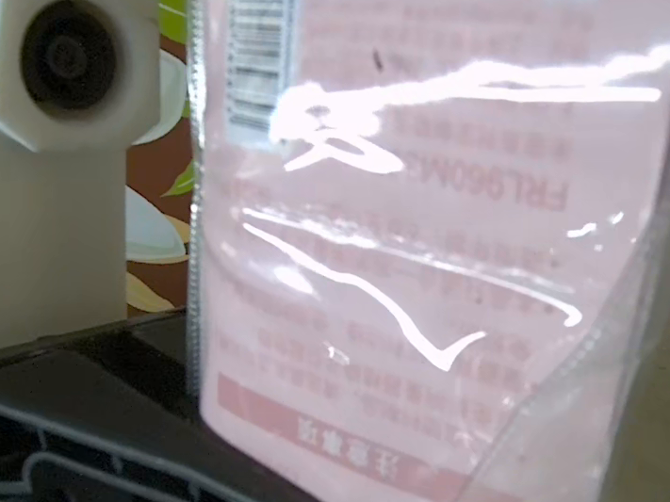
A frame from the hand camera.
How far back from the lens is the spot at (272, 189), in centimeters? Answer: approx. 10.6 centimeters
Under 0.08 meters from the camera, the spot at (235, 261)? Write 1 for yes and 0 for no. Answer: 0
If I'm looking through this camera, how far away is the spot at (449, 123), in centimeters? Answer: approx. 8.3 centimeters
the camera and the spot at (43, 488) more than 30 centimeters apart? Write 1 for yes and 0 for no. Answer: 0
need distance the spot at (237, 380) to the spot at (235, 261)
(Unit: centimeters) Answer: approx. 2.0 centimeters
